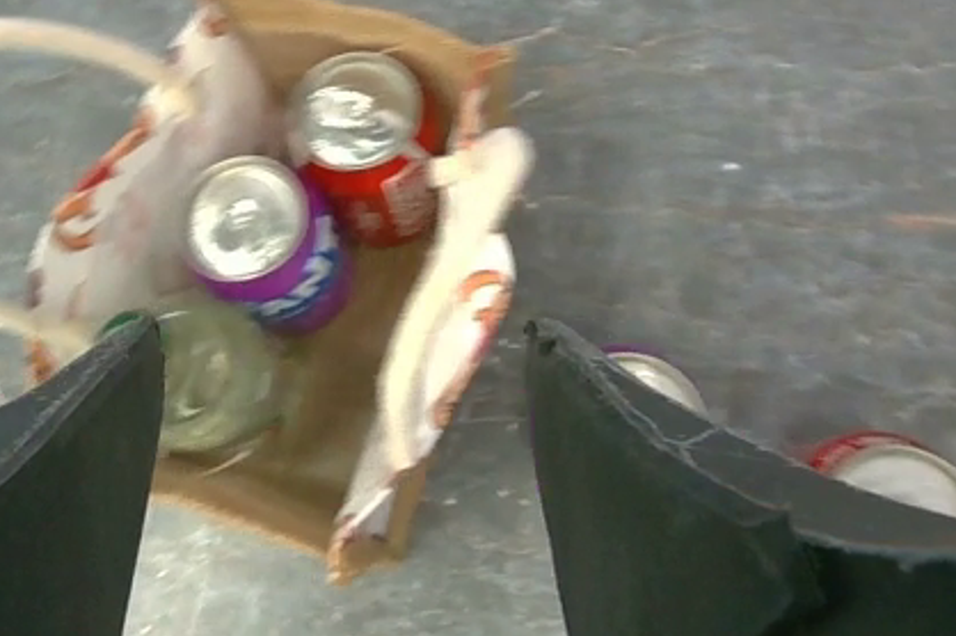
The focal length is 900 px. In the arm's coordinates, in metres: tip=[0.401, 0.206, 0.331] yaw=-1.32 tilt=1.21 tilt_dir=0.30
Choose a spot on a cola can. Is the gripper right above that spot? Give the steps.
Cola can: at (364, 122)
Going straight down, the gripper lands at: (414, 451)
Gap right in the picture ≈ -0.019 m
Gap up in the picture ≈ 0.140 m
Picture right, in the arm's axes = (cos(yaw), sin(yaw)) = (cos(-1.32), sin(-1.32)) = (0.248, -0.969)
Picture up, in the arm's axes = (-sin(yaw), cos(yaw)) = (0.969, 0.248)
Move = gap right × picture right + gap up × picture up = -0.019 × (0.248, -0.969) + 0.140 × (0.969, 0.248) = (0.131, 0.053) m
Goal = tip + move = (0.401, 0.206) + (0.131, 0.053) = (0.532, 0.259) m
Length of the move = √(0.131² + 0.053²) = 0.141 m
Lined up (within 0.02 m)? 0.141 ≥ 0.02, so no
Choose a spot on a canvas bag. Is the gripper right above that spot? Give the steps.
Canvas bag: at (330, 486)
Going straight down, the gripper lands at: (414, 451)
Gap right in the picture ≈ -0.052 m
Gap up in the picture ≈ -0.002 m
Picture right, in the arm's axes = (cos(yaw), sin(yaw)) = (cos(-1.32), sin(-1.32)) = (0.248, -0.969)
Picture up, in the arm's axes = (-sin(yaw), cos(yaw)) = (0.969, 0.248)
Move = gap right × picture right + gap up × picture up = -0.052 × (0.248, -0.969) + (-0.002) × (0.969, 0.248) = (-0.015, 0.050) m
Goal = tip + move = (0.401, 0.206) + (-0.015, 0.050) = (0.386, 0.256) m
Length of the move = √((-0.015)² + 0.050²) = 0.052 m
Lined up (within 0.02 m)? 0.052 ≥ 0.02, so no
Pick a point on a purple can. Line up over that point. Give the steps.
Purple can: at (264, 241)
Going straight down, the gripper lands at: (414, 451)
Gap right in the picture ≈ -0.063 m
Gap up in the picture ≈ 0.090 m
Picture right, in the arm's axes = (cos(yaw), sin(yaw)) = (cos(-1.32), sin(-1.32)) = (0.248, -0.969)
Picture up, in the arm's axes = (-sin(yaw), cos(yaw)) = (0.969, 0.248)
Move = gap right × picture right + gap up × picture up = -0.063 × (0.248, -0.969) + 0.090 × (0.969, 0.248) = (0.072, 0.083) m
Goal = tip + move = (0.401, 0.206) + (0.072, 0.083) = (0.473, 0.289) m
Length of the move = √(0.072² + 0.083²) = 0.110 m
Lined up before moving (within 0.02 m)? 0.110 ≥ 0.02, so no
